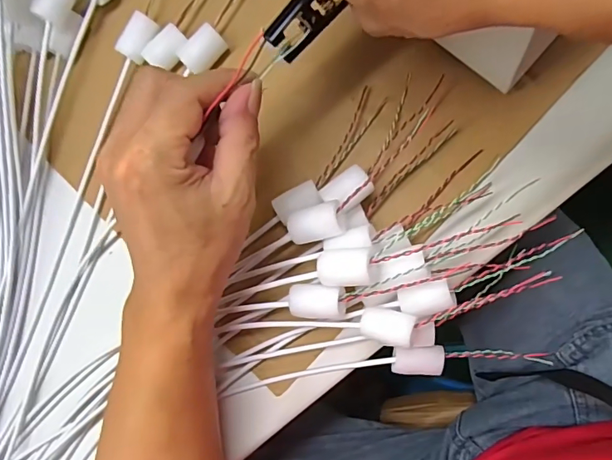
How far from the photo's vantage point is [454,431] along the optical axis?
1.493ft

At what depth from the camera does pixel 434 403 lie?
592 mm

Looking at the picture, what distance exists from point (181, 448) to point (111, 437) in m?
0.044

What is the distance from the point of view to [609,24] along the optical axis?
0.162 meters

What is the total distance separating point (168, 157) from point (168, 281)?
2.61 inches

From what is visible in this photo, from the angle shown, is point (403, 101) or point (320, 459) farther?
point (320, 459)

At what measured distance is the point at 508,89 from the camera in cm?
31.8

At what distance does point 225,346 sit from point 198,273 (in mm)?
106

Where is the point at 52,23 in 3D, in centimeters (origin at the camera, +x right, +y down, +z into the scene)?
(-18.3, -14.8, 37.7)

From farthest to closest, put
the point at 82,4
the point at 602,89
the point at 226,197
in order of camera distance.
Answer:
the point at 82,4, the point at 602,89, the point at 226,197

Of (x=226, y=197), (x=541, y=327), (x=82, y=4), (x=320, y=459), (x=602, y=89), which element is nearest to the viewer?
(x=226, y=197)

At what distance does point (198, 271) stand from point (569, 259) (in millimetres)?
349

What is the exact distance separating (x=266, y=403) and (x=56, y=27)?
0.315 metres

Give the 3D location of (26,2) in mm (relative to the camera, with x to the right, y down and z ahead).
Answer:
(-194, -158, 366)

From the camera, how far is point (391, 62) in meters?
0.340

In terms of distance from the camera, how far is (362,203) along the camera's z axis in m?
0.326

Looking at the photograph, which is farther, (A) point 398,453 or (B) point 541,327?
(A) point 398,453

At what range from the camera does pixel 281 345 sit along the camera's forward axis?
0.333 m

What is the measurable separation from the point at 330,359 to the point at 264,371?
0.048m

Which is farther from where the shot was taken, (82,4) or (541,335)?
(541,335)

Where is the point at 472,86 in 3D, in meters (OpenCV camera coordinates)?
(0.113, -0.097, 0.324)

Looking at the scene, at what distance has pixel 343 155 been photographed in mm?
338

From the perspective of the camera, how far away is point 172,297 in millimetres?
263
